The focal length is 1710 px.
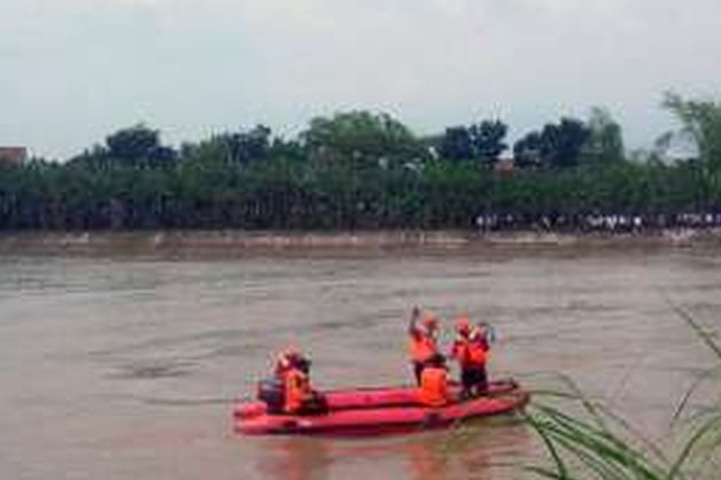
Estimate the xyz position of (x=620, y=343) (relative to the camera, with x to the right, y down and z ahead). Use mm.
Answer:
(3904, 1560, 25544)

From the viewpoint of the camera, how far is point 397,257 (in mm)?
58547

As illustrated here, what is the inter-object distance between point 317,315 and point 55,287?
13.9m

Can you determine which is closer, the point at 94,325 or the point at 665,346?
the point at 665,346

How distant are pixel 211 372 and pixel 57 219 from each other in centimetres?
4979

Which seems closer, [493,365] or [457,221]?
[493,365]

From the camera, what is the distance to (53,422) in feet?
62.6

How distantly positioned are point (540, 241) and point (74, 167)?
22941 mm

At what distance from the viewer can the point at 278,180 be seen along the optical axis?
225 ft

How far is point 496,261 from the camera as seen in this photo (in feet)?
178

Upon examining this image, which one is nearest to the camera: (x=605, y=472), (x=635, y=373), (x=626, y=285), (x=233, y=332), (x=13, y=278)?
(x=605, y=472)

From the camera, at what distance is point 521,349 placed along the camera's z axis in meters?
25.7

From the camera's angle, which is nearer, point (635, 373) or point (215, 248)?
point (635, 373)

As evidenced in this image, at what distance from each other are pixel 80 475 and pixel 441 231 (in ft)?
172

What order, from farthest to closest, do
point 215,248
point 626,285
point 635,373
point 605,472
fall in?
1. point 215,248
2. point 626,285
3. point 635,373
4. point 605,472

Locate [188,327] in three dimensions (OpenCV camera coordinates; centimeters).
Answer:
(-321, 164, 3193)

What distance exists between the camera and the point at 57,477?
1512 cm

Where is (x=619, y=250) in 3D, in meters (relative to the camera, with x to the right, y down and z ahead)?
(9.10, 0.38, 59.84)

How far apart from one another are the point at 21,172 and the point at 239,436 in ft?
192

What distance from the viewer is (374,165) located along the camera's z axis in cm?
7766

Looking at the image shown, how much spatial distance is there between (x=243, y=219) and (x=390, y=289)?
3003cm

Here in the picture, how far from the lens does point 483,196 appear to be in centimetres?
6696

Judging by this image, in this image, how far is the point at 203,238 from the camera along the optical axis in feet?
226
